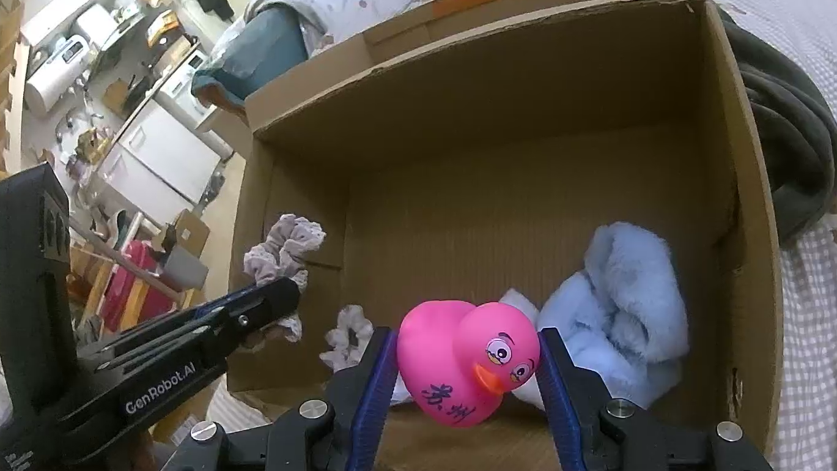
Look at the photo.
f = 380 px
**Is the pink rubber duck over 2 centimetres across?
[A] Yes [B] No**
[A]

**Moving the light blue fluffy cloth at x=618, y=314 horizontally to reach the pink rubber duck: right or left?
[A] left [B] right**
[A]

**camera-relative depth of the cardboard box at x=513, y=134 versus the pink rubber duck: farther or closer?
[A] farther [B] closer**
[A]

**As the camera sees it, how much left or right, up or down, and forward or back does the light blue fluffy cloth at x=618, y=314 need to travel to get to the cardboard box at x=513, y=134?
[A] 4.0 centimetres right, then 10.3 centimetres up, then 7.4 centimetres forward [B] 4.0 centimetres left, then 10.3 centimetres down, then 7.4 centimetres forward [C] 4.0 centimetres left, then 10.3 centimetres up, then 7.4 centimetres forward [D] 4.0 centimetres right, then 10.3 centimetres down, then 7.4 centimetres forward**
[C]

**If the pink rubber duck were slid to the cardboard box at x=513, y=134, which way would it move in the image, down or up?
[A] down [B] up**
[B]

